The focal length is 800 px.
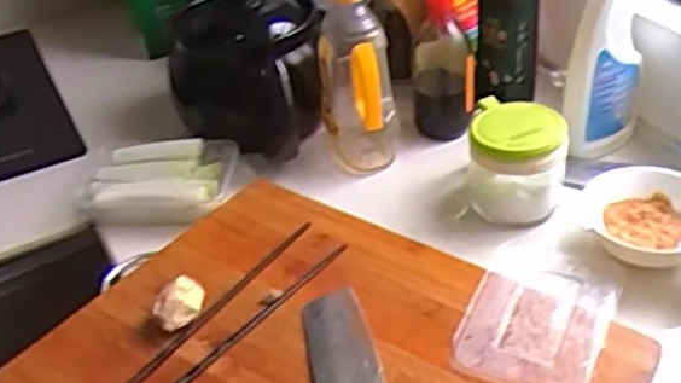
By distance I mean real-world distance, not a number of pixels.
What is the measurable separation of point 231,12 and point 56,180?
0.959 feet

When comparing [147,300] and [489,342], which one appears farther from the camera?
[147,300]

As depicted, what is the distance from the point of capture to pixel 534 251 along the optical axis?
74.9 centimetres

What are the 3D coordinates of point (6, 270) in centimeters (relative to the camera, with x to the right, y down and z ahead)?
(-38.7, 9.1, 96.2)

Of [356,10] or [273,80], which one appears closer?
[356,10]

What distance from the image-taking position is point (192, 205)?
33.33 inches

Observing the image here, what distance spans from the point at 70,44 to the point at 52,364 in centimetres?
88.4

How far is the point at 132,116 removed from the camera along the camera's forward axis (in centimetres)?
107.9

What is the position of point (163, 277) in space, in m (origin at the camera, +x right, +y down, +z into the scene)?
(-0.165, 0.080, 0.767)

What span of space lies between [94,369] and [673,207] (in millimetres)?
551

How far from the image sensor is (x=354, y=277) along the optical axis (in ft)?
2.427

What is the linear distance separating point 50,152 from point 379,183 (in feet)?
1.327

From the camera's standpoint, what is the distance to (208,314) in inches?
28.34

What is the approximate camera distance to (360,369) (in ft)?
2.126

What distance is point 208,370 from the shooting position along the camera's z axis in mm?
665

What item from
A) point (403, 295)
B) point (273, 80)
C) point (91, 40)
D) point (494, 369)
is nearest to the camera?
point (494, 369)

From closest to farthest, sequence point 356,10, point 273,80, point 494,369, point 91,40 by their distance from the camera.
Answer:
1. point 494,369
2. point 356,10
3. point 273,80
4. point 91,40

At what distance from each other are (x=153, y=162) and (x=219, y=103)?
0.367 ft

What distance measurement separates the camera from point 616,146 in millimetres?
887

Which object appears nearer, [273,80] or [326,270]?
[326,270]

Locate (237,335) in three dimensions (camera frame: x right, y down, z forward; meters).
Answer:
(-0.087, 0.122, 0.694)

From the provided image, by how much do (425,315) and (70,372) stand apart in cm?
29.9

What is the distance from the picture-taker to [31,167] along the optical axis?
0.986 meters
